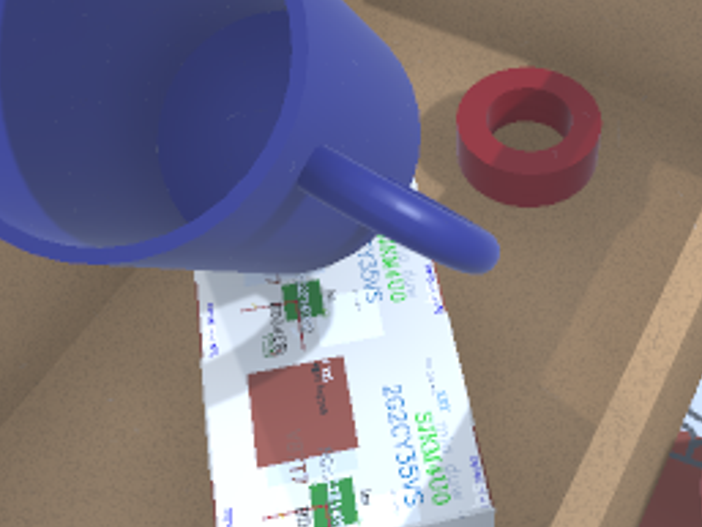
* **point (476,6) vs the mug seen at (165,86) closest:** the mug seen at (165,86)
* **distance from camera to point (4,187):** 238mm
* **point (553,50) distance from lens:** 458mm
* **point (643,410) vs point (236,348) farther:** point (236,348)
